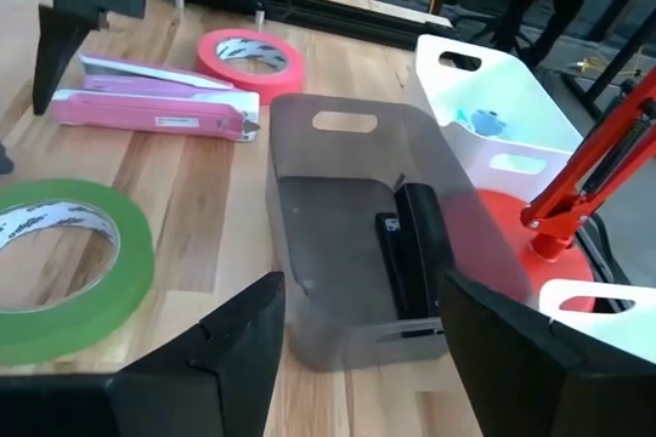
Query: Answer true or false: the pink stapler at pixel (165, 109) is to the left of the black stapler at pixel (414, 261).
Result: true
Query: If air were blown at the pink stapler at pixel (165, 109) from the outside inward toward the photo's middle, which way would the pink stapler at pixel (165, 109) be pushed, left or right?
Result: right
Query: If a banner gradually covered the image from the bottom up, which of the pink stapler at pixel (165, 109) or the black stapler at pixel (414, 261) would be hidden first?
Result: the black stapler
